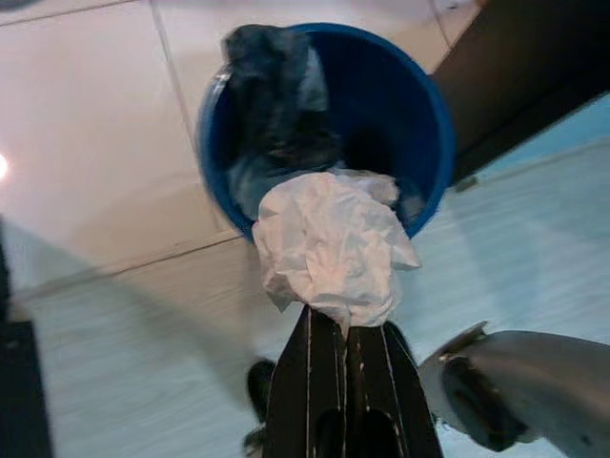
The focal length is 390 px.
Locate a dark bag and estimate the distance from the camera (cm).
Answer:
(276,105), 47.0 cm

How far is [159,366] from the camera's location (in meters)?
0.617

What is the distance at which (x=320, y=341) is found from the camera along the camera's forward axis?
8.0 centimetres

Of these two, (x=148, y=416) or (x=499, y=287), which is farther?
(x=499, y=287)

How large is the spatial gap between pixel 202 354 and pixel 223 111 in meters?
0.387

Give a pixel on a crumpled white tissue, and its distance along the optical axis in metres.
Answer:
[329, 238], 0.095 metres

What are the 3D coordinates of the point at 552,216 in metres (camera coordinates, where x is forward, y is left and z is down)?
(0.786, -0.495, -0.025)

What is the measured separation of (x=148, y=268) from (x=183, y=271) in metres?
0.058

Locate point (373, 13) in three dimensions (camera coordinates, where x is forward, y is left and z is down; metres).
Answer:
(0.852, -0.142, -0.472)

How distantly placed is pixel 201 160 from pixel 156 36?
1.576 ft

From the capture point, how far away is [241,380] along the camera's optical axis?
623mm

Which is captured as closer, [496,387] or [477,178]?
[496,387]

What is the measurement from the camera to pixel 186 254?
66.2cm

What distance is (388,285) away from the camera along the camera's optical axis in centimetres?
9.0

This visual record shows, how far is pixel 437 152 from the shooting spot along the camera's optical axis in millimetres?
457

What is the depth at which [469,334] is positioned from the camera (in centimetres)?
38.7

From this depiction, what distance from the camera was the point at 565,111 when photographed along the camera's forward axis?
47.3 cm

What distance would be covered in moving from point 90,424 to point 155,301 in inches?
8.01

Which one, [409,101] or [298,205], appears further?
[409,101]
